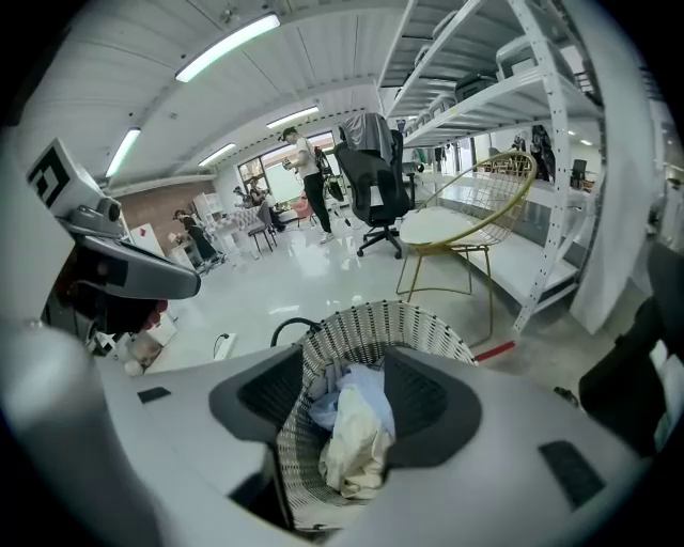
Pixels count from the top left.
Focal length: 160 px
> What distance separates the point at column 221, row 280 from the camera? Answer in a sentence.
The photo places the point at column 221, row 280 at a depth of 2.01 m.
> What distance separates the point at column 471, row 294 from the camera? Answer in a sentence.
The photo places the point at column 471, row 294 at a depth of 0.78 m.
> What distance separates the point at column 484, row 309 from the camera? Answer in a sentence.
The photo places the point at column 484, row 309 at a depth of 0.67 m.
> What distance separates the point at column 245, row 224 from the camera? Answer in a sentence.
The photo places the point at column 245, row 224 at a depth of 2.17 m.
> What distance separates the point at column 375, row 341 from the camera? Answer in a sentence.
The photo places the point at column 375, row 341 at a depth of 0.42 m.
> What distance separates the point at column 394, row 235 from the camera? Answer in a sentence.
The photo places the point at column 394, row 235 at a depth of 1.54 m.
